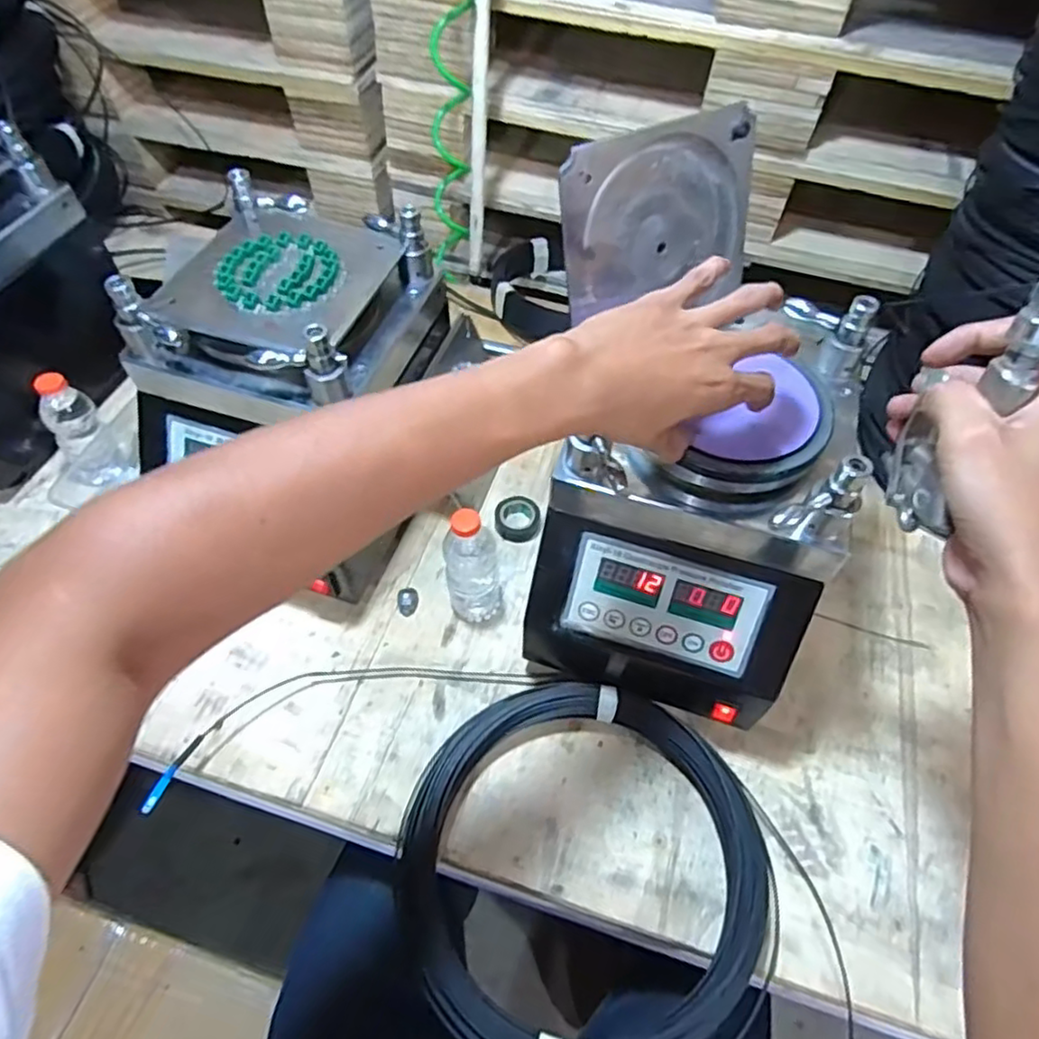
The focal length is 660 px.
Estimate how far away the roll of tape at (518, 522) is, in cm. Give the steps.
Edges: (494, 520), (541, 520)
Actual size ≈ 5.5 cm
Size in pixels = 541 - 494 = 47 px
Depth = focal length × actual size / size in pixels = 660 × 5.5 / 47 = 77.2 cm
